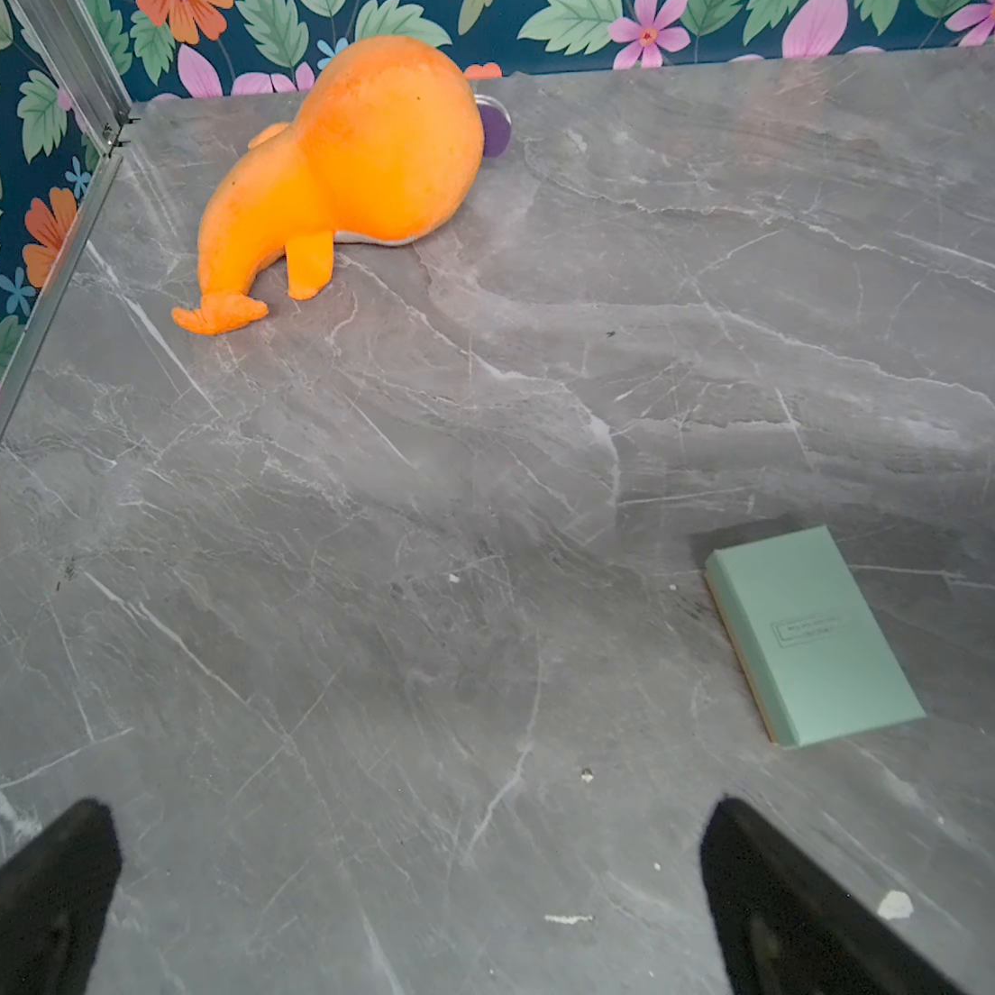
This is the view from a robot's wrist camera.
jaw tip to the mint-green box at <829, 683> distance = 9.2 in
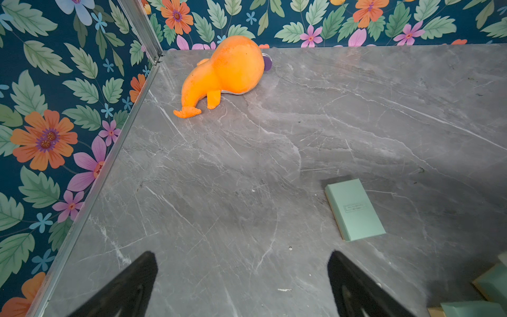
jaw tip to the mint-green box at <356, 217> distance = 9.3 in
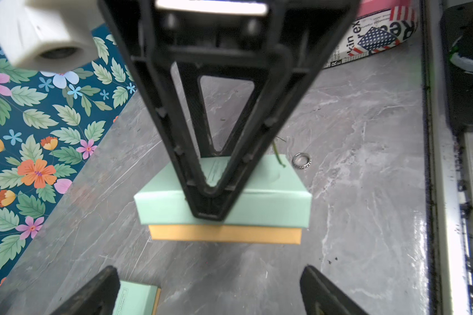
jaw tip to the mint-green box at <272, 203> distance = 1.9 in
